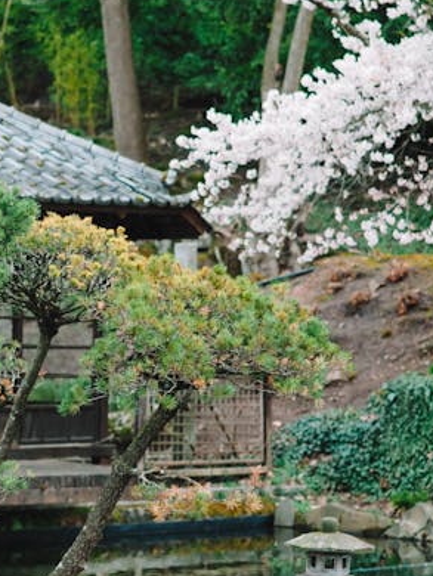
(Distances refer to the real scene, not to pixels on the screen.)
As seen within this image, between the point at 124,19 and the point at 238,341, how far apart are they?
17.4 meters

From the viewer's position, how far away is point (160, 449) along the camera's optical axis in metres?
20.8

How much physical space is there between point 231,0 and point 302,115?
9.96 m

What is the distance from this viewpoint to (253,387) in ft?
34.5

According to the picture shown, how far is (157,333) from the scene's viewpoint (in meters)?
9.71

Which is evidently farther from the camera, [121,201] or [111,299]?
[121,201]

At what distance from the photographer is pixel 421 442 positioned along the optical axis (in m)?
20.6

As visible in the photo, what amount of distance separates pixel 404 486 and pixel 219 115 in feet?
19.1

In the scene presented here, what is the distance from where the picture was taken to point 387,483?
20.9 meters

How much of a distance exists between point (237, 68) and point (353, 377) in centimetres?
965

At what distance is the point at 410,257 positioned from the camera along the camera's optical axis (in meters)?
27.7

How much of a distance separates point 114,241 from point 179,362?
1.11 m

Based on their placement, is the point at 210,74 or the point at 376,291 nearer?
the point at 376,291

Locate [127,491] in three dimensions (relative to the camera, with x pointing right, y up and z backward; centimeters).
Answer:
(-123, -282, -1997)

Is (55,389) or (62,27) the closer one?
(55,389)

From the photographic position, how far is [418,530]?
63.5ft

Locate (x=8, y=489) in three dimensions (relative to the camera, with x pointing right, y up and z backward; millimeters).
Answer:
(-1432, -1386, -9858)

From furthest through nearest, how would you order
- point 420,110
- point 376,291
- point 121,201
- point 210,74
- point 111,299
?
point 210,74
point 376,291
point 420,110
point 121,201
point 111,299

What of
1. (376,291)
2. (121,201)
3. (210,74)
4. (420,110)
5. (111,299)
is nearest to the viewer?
(111,299)

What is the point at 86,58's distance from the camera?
34.2 meters

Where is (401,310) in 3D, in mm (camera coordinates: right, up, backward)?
(3266, -408, -25750)

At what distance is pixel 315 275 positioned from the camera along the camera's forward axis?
28.6 metres

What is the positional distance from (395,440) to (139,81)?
16.8 meters
